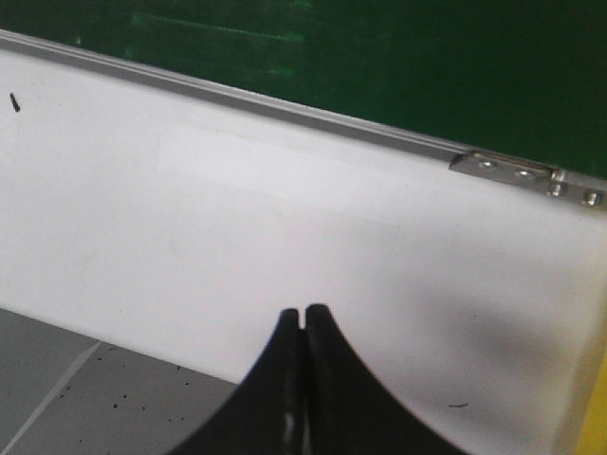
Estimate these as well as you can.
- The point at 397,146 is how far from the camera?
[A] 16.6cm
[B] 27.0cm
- B
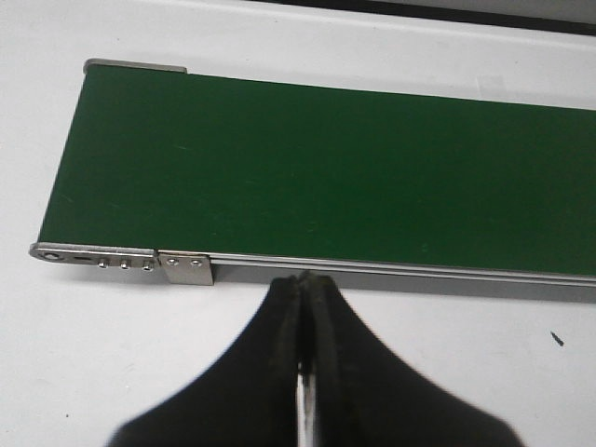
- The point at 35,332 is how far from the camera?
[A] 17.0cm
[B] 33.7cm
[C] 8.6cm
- B
